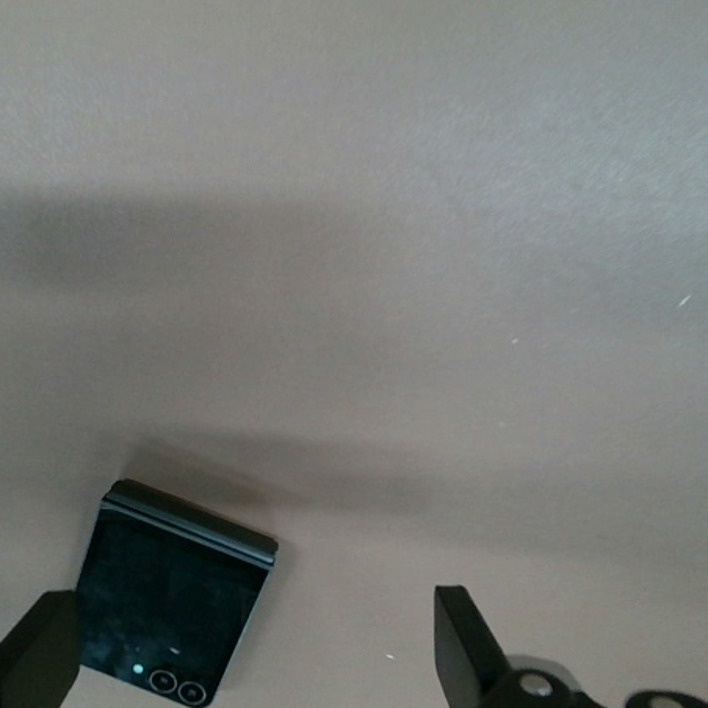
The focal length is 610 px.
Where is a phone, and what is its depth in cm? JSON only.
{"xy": [171, 602], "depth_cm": 24.2}
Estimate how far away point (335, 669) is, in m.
0.263
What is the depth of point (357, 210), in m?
0.211
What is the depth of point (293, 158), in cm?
20.8
